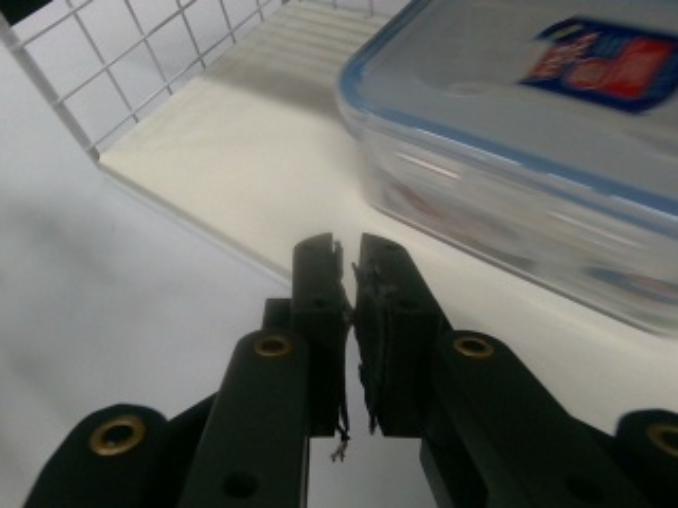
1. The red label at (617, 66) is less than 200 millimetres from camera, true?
yes
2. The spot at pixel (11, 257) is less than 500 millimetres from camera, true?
yes
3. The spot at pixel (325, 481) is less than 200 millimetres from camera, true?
yes
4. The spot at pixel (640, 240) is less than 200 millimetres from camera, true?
yes
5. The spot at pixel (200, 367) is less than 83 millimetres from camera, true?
no
